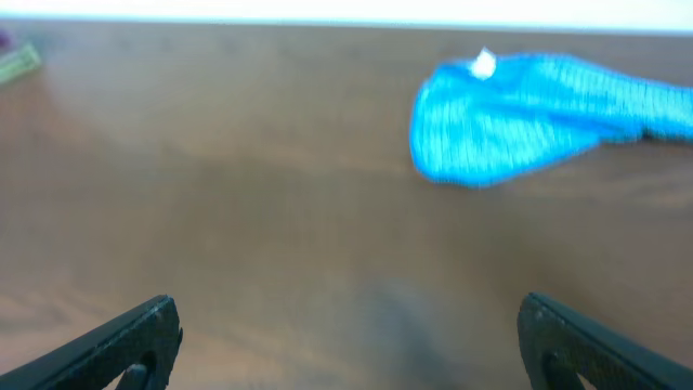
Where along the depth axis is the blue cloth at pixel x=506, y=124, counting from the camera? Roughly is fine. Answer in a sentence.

Its depth is about 356 mm.

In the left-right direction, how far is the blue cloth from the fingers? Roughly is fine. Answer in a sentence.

My estimate is 164 mm to the right.

